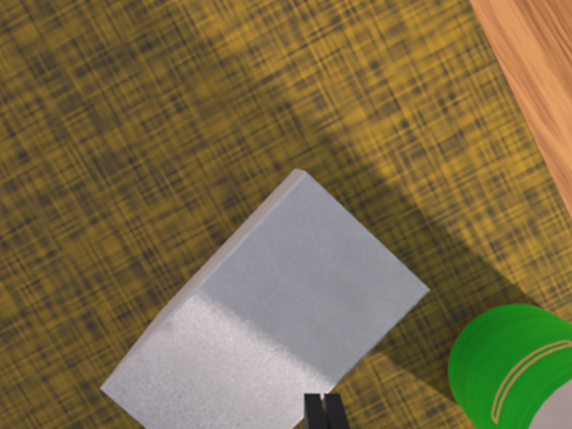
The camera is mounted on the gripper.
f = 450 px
Looking at this photo, what's the depth of the box located at column 265, row 323? 0.116 meters, roughly.
The box located at column 265, row 323 is how far from the point at column 406, row 202? About 0.088 meters, straight-line.
Checking: how far is the point at column 406, row 202 from my camera right now? 0.179 meters or so.
What is the depth value of the point at column 513, row 391? Looks like 0.138 meters.
Find the depth of the point at column 101, row 94. Maybe 0.171 meters.
Report the depth value at the point at column 360, row 424. About 0.189 meters.
From the point at column 160, row 192, how far is the point at column 538, row 84? It's about 0.153 meters.
What's the z-distance of the point at column 538, row 84 from the camera? The depth is 0.175 meters.
